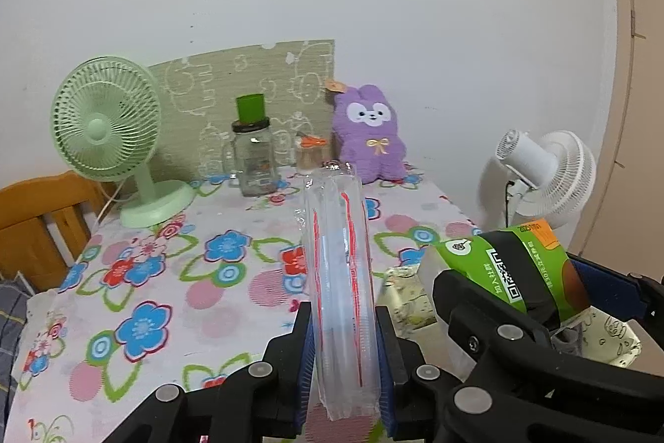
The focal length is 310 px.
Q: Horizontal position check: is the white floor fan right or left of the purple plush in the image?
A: right
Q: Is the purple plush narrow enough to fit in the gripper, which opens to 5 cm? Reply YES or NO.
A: NO.
